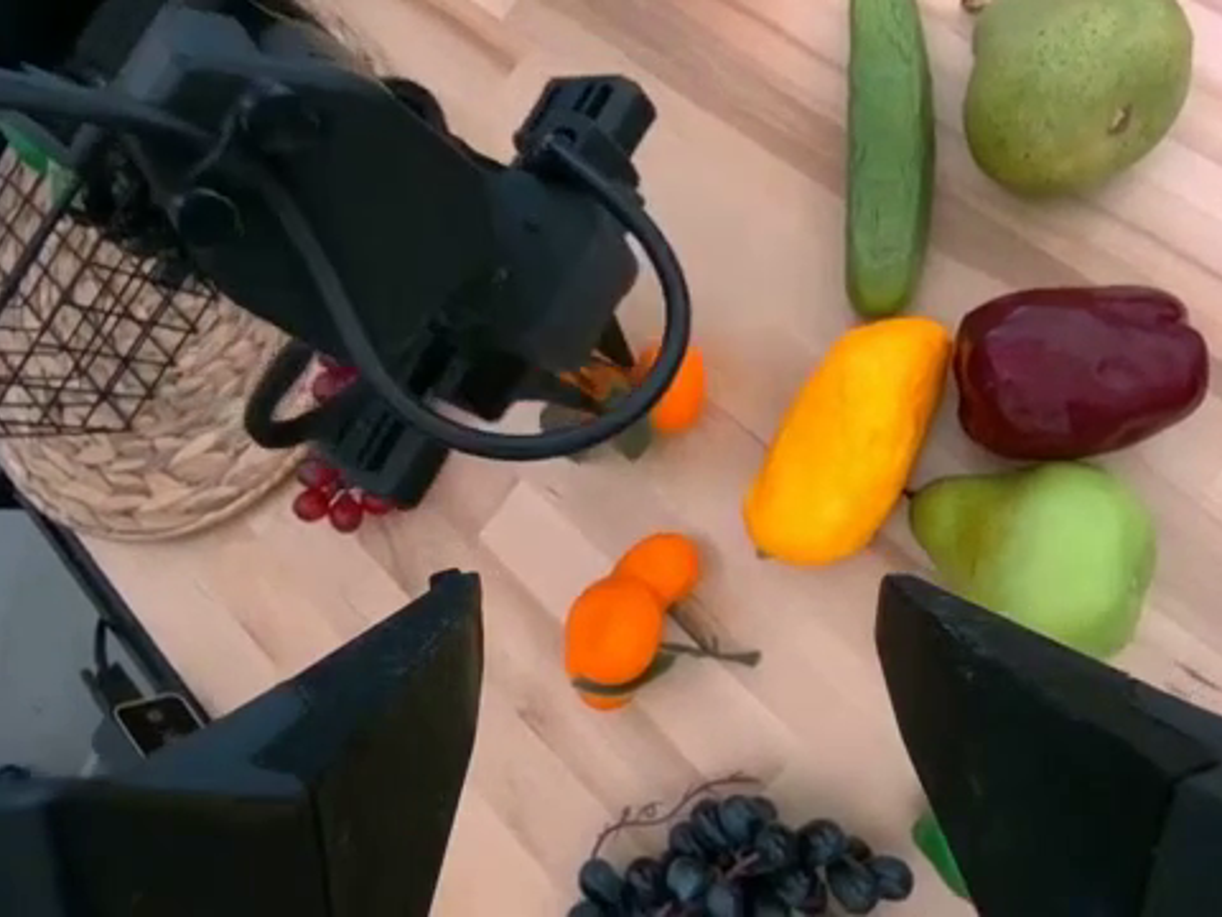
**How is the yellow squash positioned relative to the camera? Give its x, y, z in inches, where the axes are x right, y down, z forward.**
(3.4, 0.3, 12.9)

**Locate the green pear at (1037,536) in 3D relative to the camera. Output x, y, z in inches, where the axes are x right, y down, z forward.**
(5.9, 1.0, 11.3)

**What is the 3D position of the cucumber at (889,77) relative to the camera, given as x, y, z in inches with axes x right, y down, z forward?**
(4.7, -6.6, 13.9)

